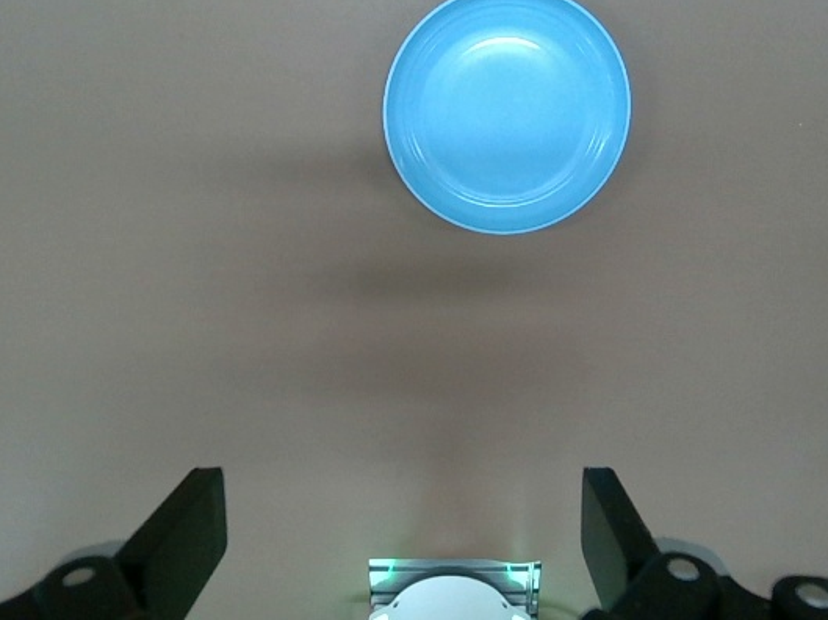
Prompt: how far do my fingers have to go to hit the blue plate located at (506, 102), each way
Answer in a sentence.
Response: The hand-frame displacement from the fingertips to the blue plate located at (506, 102) is 6.2 cm right, 15.4 cm up and 34.8 cm forward.

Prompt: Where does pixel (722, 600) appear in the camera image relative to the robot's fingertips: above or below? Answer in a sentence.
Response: In the camera image, pixel (722, 600) is below the robot's fingertips.

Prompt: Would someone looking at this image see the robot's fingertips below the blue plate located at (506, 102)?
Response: Yes.

